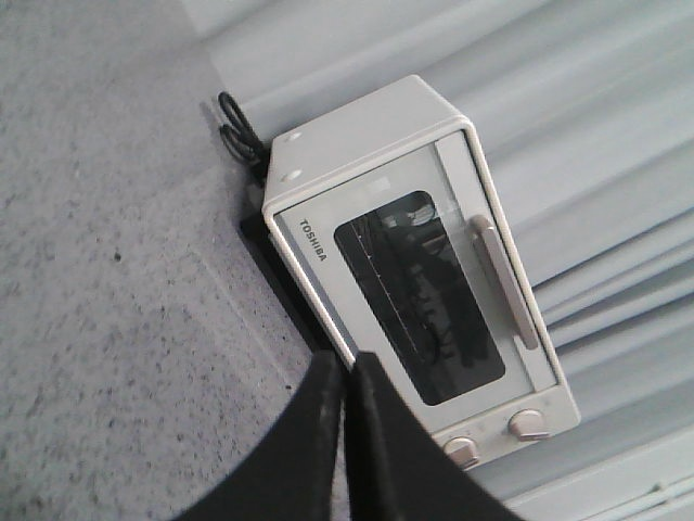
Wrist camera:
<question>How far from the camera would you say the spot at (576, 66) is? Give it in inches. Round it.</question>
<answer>The spot at (576, 66) sits about 26 inches away.</answer>
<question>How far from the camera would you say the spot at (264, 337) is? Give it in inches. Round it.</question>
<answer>The spot at (264, 337) sits about 16 inches away.</answer>
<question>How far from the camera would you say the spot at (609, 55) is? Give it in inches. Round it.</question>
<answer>The spot at (609, 55) sits about 26 inches away.</answer>
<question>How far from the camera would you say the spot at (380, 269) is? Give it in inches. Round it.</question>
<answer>The spot at (380, 269) sits about 18 inches away.</answer>
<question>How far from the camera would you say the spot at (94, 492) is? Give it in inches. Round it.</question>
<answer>The spot at (94, 492) sits about 7 inches away.</answer>
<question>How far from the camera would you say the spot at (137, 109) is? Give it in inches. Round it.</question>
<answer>The spot at (137, 109) sits about 14 inches away.</answer>
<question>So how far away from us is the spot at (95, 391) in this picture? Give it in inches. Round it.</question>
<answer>Estimated at 8 inches.</answer>
